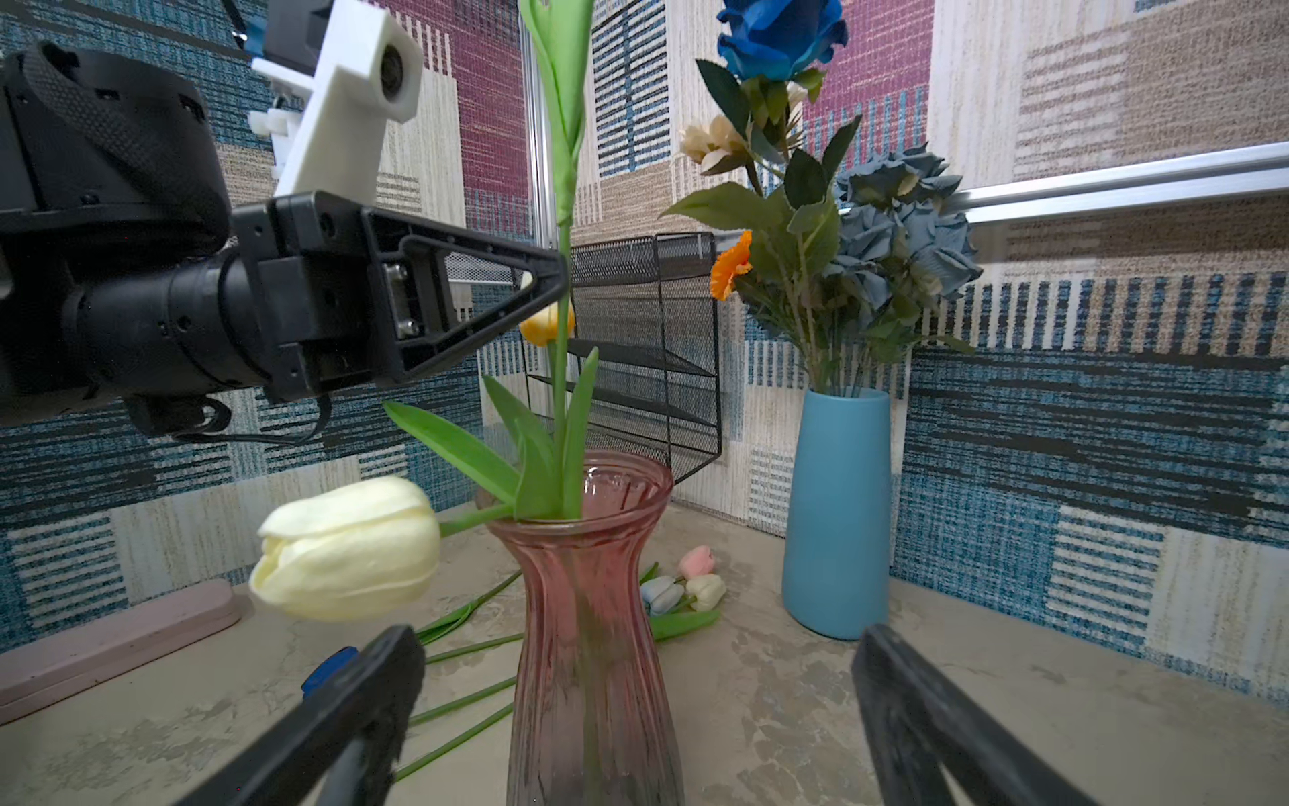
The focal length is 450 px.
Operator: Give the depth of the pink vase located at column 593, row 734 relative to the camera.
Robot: approx. 21.4 centimeters
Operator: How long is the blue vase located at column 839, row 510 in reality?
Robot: approx. 21.1 centimeters
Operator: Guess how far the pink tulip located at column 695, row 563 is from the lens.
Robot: approx. 50.7 centimeters
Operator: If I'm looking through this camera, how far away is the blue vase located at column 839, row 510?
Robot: approx. 40.7 centimeters
